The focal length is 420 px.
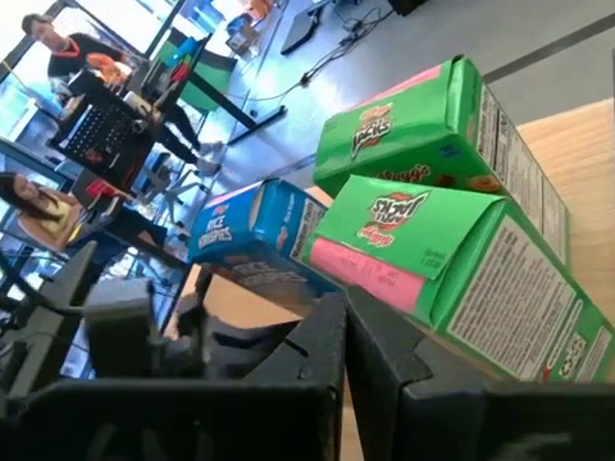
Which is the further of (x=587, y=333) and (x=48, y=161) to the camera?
(x=48, y=161)

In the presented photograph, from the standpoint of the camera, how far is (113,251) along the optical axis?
96.90 inches

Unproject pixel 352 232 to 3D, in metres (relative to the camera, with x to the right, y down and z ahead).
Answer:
(0.016, 0.001, 0.150)

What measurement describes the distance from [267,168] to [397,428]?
2.770 m

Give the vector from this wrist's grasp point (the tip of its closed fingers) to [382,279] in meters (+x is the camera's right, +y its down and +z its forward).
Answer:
(0.014, -0.004, 0.019)

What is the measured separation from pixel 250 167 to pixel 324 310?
2.948 m

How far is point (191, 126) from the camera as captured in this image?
130.90 inches

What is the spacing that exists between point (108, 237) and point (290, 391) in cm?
259.2

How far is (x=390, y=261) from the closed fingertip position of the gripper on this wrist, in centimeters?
2.7

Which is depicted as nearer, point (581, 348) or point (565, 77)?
point (581, 348)

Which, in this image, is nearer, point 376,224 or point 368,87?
point 376,224

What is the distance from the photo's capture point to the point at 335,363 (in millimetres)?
66

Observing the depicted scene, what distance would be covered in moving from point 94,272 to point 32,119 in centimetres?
283.0

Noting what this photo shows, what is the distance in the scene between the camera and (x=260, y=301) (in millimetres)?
396

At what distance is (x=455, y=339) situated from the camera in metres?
0.112

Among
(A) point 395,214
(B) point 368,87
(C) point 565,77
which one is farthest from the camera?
(B) point 368,87

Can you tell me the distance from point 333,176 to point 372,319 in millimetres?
115

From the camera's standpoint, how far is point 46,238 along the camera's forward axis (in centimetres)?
244.6

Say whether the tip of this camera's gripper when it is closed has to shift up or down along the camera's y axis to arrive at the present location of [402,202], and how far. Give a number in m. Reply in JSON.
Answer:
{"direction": "up", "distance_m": 0.028}

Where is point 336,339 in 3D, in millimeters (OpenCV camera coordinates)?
(5, 20, 74)

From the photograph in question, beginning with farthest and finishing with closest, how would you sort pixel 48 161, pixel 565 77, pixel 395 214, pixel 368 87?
pixel 48 161
pixel 368 87
pixel 565 77
pixel 395 214

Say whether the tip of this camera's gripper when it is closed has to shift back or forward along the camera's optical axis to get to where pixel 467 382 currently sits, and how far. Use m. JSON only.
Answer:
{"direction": "back", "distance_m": 0.049}

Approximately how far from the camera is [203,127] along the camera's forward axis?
3500 mm

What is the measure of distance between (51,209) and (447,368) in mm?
2893

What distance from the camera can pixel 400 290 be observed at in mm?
121

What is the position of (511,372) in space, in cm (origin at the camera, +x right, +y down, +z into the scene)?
(6.4, 4.4, 12.9)

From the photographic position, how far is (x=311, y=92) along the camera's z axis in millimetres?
2864
